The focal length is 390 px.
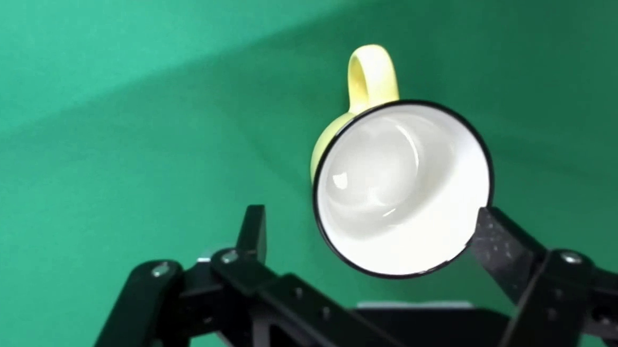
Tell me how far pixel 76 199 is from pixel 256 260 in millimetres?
221

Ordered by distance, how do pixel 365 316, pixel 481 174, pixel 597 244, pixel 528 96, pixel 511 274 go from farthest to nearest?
pixel 597 244 → pixel 528 96 → pixel 481 174 → pixel 511 274 → pixel 365 316

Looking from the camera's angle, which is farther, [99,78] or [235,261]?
[99,78]

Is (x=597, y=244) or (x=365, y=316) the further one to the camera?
(x=597, y=244)

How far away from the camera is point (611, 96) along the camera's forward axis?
11.26 inches

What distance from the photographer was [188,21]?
0.837 feet

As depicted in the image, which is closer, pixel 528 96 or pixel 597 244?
pixel 528 96

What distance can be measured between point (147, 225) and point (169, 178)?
40mm

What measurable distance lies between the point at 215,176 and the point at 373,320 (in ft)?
0.690

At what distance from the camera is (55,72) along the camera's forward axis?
255 mm

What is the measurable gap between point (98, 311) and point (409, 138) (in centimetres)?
26.4

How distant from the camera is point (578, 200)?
30.2 cm

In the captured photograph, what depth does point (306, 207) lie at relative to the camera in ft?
0.947

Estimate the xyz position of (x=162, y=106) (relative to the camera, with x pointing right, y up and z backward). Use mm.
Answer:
(-101, 47, -265)

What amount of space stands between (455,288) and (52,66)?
13.16 inches

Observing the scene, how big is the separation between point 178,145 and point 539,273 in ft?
0.762

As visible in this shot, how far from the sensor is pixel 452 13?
0.873 ft

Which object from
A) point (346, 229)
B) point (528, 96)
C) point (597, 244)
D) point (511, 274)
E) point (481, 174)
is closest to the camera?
point (511, 274)

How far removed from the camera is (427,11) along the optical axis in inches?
10.42

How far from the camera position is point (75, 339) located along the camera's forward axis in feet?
0.976

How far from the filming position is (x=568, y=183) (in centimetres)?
29.8

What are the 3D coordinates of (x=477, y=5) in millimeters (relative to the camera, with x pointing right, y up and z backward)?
(114, 114, -266)

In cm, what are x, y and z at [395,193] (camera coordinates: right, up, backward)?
(6.0, -1.4, -27.1)
